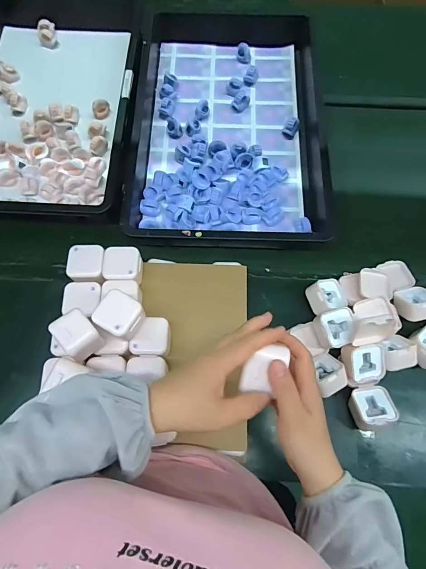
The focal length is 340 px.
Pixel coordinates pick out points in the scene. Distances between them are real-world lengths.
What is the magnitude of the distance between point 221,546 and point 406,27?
3.544 feet

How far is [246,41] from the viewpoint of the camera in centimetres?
75.7

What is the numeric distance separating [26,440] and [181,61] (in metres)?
0.823

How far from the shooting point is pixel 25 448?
27.7 centimetres

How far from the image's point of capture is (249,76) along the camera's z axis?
0.763 m

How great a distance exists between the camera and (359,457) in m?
0.522

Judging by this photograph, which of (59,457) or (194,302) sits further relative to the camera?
(194,302)

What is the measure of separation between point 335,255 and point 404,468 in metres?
0.351

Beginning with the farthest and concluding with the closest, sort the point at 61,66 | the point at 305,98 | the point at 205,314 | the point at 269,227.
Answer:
the point at 61,66 > the point at 305,98 > the point at 269,227 > the point at 205,314

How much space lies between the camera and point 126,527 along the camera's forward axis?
0.681 feet

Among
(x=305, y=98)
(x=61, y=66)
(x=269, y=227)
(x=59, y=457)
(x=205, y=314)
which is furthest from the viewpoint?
(x=61, y=66)

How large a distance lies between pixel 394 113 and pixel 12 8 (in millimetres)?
893

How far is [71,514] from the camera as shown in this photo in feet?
0.699

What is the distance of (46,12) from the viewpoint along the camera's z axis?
826mm

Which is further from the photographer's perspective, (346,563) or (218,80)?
(218,80)

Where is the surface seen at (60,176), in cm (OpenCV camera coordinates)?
(-29.1, -20.5, 65.6)

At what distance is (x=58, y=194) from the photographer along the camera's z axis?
2.139 feet

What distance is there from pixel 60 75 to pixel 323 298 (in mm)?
793

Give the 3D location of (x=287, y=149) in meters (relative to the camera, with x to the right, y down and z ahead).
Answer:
(0.153, -0.278, 0.710)

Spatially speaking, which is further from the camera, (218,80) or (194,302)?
(218,80)

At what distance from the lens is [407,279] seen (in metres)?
0.603

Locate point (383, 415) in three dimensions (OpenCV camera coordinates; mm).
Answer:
(250, 192, 504)

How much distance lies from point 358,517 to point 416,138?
2.469 feet
